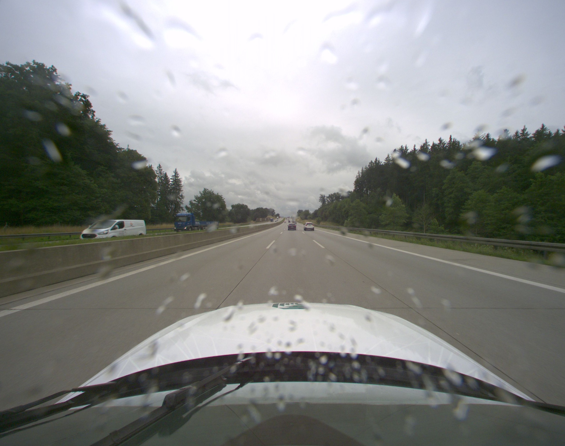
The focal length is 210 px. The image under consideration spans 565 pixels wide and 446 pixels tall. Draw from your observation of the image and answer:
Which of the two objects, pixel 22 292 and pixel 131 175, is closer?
pixel 22 292

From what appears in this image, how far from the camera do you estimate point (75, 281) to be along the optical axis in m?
6.06

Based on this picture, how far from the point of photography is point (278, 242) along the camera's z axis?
664 inches

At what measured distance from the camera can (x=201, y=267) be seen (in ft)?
24.8

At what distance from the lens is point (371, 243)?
15.0 metres

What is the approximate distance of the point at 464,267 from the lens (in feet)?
23.0

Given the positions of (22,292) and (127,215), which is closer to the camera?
(22,292)

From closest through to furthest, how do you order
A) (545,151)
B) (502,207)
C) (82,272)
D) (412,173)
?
(82,272) < (502,207) < (545,151) < (412,173)

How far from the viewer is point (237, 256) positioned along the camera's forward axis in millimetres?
9928

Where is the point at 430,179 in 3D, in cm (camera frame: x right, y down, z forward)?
(4753, -1360, 6719)

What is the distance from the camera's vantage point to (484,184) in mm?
50879

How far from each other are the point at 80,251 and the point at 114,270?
3.94 feet

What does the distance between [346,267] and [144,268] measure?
22.8ft

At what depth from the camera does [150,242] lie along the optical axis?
9983 millimetres

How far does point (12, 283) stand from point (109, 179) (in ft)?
166

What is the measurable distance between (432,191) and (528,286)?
7509 cm

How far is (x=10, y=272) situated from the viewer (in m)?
5.05

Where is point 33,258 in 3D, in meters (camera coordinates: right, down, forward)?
(-6.25, 0.88, 5.49)

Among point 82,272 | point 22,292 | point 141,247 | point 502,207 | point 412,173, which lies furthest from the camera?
point 412,173

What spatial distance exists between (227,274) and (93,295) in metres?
2.99

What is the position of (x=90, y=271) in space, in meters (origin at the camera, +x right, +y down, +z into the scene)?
(-6.07, 1.52, 6.89)

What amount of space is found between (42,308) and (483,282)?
957 cm

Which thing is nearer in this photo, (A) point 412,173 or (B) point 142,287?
(B) point 142,287
